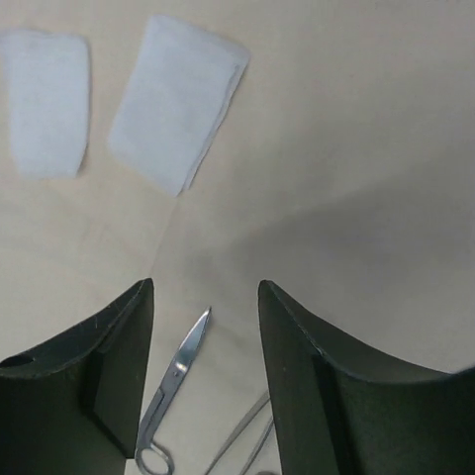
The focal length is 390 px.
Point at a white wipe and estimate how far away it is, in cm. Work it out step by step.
Position in the image: (46, 64)
Edge pixels: (42, 32), (51, 177)
Span in pixels = sqrt((51 - 42)^2 + (177 - 32)^2) = 145 px
Physical span ≈ 7.3 cm
Depth = focal length * physical span / span in pixels = 390 * 7.3 / 145 = 19.6 cm
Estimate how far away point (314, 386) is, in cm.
7.4
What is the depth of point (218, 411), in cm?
21.7
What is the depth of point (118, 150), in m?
0.20
